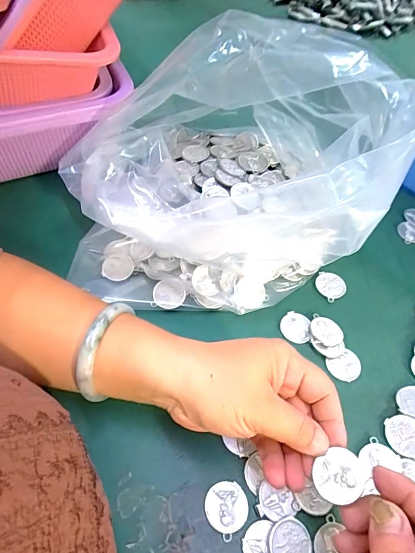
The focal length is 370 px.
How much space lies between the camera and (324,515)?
259 mm

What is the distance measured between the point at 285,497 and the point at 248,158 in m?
0.309

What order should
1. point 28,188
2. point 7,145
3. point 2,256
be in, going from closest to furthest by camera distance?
point 2,256, point 7,145, point 28,188

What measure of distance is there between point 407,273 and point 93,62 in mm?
372

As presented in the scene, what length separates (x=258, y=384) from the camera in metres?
0.215

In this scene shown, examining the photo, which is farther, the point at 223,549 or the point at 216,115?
the point at 216,115

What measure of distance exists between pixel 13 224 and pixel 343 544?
1.277 feet

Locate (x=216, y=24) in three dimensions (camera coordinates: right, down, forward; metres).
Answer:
(0.008, -0.212, 0.304)

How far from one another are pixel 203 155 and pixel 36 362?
0.265 metres

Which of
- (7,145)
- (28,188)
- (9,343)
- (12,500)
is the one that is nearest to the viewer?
(12,500)

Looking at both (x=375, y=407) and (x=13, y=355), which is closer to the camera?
(x=13, y=355)

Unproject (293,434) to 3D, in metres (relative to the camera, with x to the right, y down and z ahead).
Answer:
(0.051, 0.092, 0.219)

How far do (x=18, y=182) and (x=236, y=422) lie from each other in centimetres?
35.7

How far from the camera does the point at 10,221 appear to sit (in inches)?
15.22

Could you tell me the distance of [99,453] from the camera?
0.884 ft

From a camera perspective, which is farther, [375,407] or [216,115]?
[216,115]

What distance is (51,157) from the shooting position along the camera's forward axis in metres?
0.391

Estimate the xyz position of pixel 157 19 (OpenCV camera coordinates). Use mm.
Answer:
(-93, -479, 671)

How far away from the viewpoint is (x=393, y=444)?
288 mm

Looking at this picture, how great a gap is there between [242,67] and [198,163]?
0.103 m

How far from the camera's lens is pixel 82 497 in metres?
0.197

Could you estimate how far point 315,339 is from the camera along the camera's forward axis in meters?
0.329

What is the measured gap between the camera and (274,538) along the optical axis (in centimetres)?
24.6
